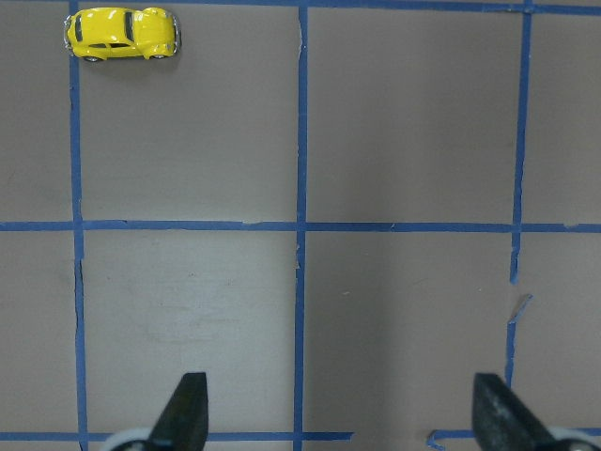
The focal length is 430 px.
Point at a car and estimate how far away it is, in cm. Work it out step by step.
Position in the image: (99, 33)
Opposite edges: (64, 34), (180, 34)
Size in the image = 180 − 64 = 116 px
Actual size ≈ 11.4 cm
Distance from the camera = focal length × actual size / size in the image = 430 × 11.4 / 116 = 42.3 cm
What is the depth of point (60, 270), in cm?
47.7
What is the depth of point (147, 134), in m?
0.470
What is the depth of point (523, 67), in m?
0.478
